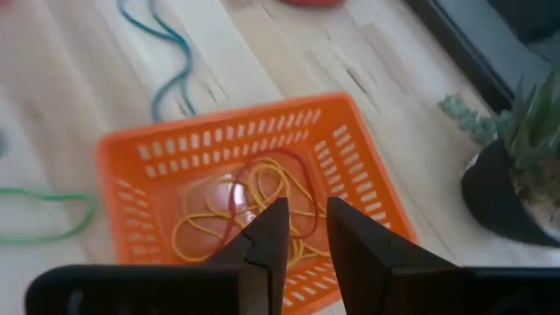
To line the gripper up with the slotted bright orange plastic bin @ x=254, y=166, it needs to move 3 cm to the left.
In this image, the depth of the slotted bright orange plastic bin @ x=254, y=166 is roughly 21 cm.
